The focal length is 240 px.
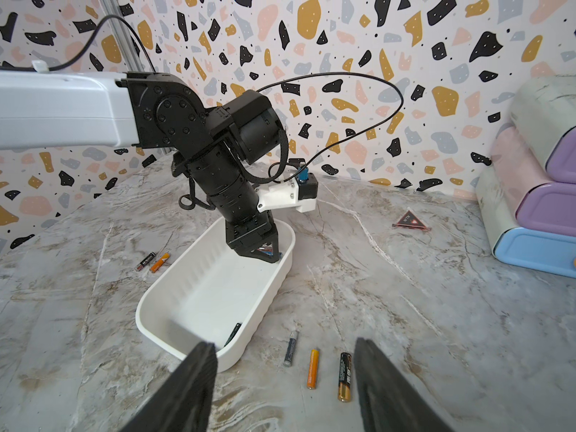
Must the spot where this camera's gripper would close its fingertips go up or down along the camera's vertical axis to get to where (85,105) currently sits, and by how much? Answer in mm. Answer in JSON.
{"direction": "up", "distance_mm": 136}

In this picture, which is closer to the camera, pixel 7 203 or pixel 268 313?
pixel 268 313

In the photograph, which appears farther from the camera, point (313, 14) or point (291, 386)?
point (313, 14)

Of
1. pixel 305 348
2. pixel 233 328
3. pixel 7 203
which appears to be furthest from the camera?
pixel 7 203

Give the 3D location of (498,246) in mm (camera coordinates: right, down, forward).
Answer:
(340, 46, 393)

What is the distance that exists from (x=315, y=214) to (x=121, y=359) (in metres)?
0.41

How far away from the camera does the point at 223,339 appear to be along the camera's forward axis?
13.97 inches

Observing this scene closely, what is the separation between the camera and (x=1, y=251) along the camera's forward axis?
0.58 meters

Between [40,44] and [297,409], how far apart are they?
0.91 metres

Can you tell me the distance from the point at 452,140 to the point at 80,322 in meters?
0.77

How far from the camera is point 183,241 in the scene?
1.708 feet

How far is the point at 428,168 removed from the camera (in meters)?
0.57

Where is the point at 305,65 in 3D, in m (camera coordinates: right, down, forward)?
(0.041, -0.328, 0.566)

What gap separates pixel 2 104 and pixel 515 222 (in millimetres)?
600

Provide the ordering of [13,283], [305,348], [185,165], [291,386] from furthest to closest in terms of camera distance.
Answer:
[13,283]
[305,348]
[291,386]
[185,165]

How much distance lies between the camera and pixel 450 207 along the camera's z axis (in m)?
0.52

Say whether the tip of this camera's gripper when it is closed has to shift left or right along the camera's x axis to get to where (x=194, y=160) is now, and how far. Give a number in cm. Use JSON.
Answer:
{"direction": "left", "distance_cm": 10.3}

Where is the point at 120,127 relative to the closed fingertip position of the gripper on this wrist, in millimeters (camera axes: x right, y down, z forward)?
(-150, -124, 120)

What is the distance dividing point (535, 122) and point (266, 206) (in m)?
0.40

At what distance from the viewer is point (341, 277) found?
1.375 ft

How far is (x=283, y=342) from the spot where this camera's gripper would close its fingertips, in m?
0.28

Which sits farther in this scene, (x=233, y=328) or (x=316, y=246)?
(x=316, y=246)

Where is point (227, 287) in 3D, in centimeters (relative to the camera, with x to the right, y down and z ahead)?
(-10.5, 11.5, 42.1)

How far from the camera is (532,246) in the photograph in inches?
14.62

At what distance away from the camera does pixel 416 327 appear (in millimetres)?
346

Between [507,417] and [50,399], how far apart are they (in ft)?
1.82

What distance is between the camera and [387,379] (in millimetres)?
72
